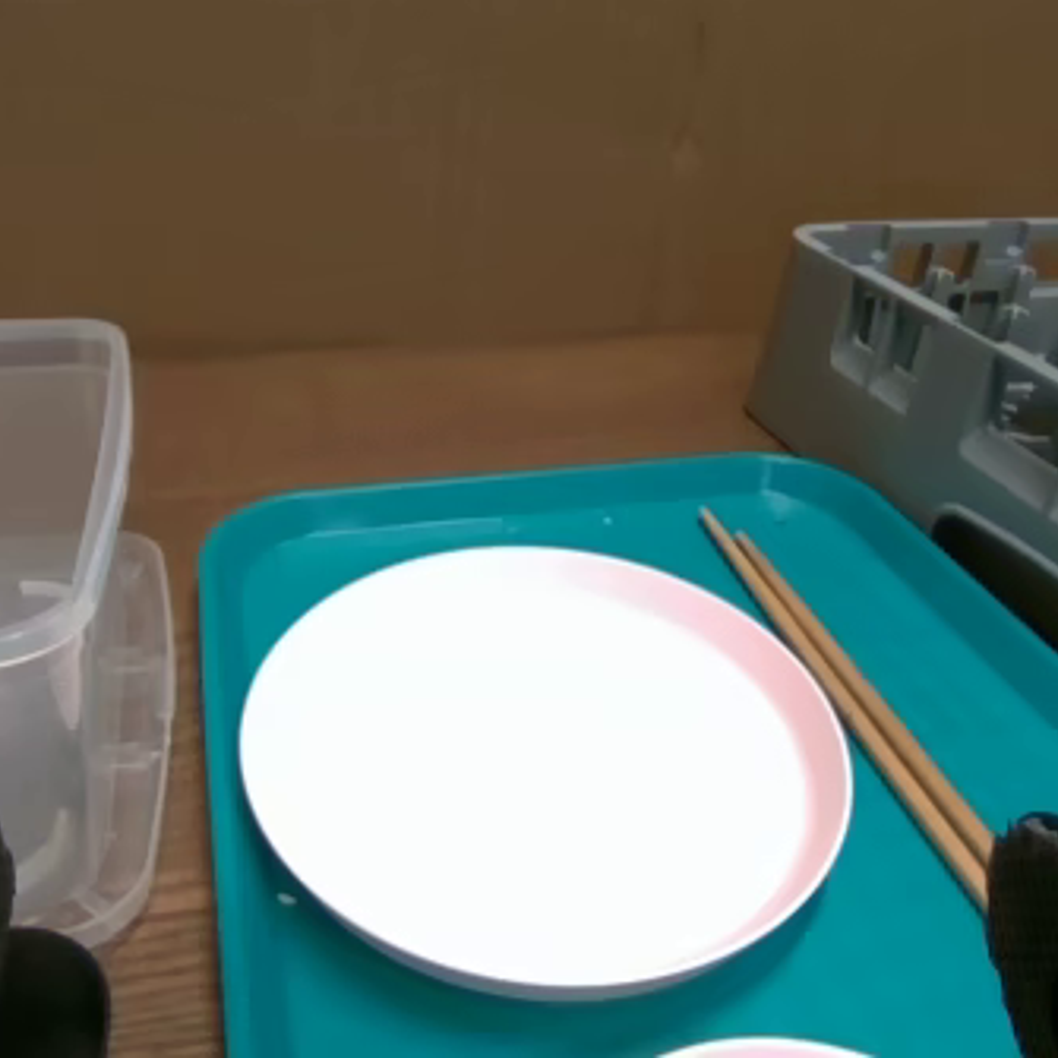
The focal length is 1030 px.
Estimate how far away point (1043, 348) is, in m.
0.611
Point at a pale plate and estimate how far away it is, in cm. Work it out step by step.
Position in the image: (547, 775)
Opposite edges: (244, 713), (842, 832)
Span in the image = sqrt((842 - 244)**2 + (832 - 713)**2) = 610 px
Actual span ~ 18.2 cm
Distance from the camera = focal length * actual span / span in the image = 1030 * 18.2 / 610 = 30.7 cm
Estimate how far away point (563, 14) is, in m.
0.555
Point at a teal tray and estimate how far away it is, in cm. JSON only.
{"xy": [870, 980], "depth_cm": 27.2}
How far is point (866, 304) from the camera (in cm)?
49.1
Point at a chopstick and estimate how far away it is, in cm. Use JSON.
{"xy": [933, 803], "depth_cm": 32.3}
